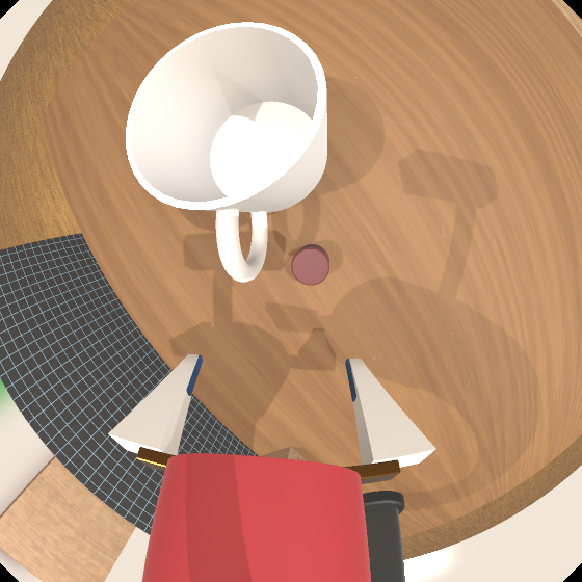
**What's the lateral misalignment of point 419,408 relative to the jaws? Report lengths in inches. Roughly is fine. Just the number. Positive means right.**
+5

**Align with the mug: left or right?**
left

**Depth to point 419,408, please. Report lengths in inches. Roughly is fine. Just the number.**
8

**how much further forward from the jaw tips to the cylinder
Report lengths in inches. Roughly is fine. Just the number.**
2

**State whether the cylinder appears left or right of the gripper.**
right

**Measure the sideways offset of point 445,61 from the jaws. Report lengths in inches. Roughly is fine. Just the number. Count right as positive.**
+5

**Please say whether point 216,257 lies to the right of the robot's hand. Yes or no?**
no

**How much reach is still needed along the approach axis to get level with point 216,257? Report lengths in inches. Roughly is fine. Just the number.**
3

